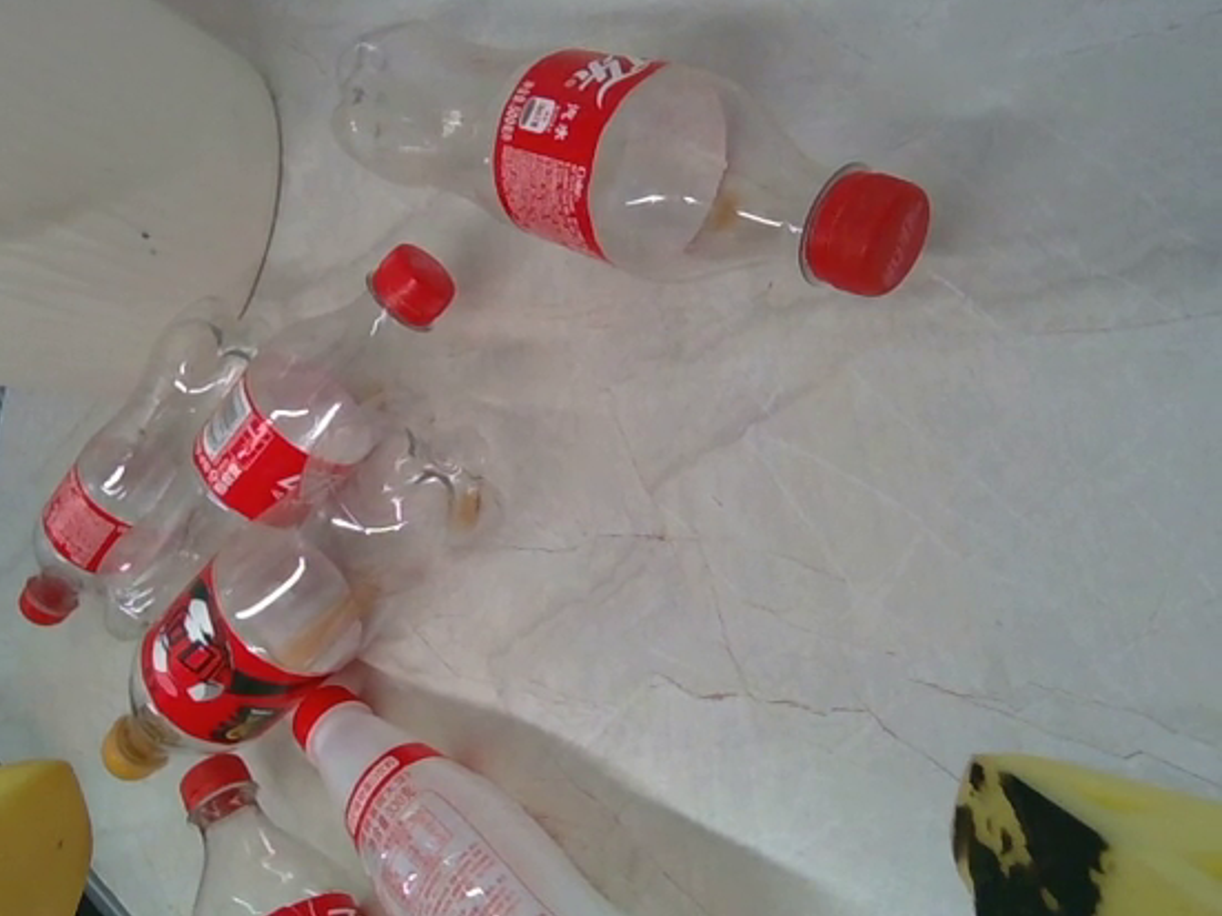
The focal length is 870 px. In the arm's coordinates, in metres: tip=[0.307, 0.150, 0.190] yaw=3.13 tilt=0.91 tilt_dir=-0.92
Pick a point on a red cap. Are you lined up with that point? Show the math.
Red cap: at (866, 229)
Where the gripper would land if it went straight down: (938, 714)
Offset right in the image ≈ 0.008 m, after correcting for the viewing angle (in raw pixels, the point is left of the landing spot)
Offset up in the image ≈ 0.118 m
Image right, in the arm's axes = (cos(yaw), sin(yaw)) = (cos(3.13), sin(3.13)) = (-1.000, 0.012)
Image up, in the arm's axes = (-sin(yaw), cos(yaw)) = (-0.012, -1.000)
Move = offset right * image right + offset up * image up = 0.008 * (-1.000, 0.012) + 0.118 * (-0.012, -1.000) = (-0.009, -0.118) m
New position = tip + move = (0.307, 0.150) + (-0.009, -0.118) = (0.298, 0.032) m
Length of the move = sqrt((-0.009)^2 + (-0.118)^2) = 0.118 m
Lined up (within 0.02 m)? 0.118 >= 0.02, so no
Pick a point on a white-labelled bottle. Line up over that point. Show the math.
White-labelled bottle: at (497, 910)
Where the gripper would land if it went straight down: (938, 714)
Offset right in the image ≈ -0.113 m
Offset up in the image ≈ -0.055 m
Image right, in the arm's axes = (cos(yaw), sin(yaw)) = (cos(3.13), sin(3.13)) = (-1.000, 0.012)
Image up, in the arm's axes = (-sin(yaw), cos(yaw)) = (-0.012, -1.000)
Move = offset right * image right + offset up * image up = -0.113 * (-1.000, 0.012) + (-0.055) * (-0.012, -1.000) = (0.114, 0.054) m
New position = tip + move = (0.307, 0.150) + (0.114, 0.054) = (0.421, 0.204) m
Length of the move = sqrt(0.114^2 + 0.054^2) = 0.126 m
Lined up to begin with (within 0.02 m)? 0.126 >= 0.02, so no
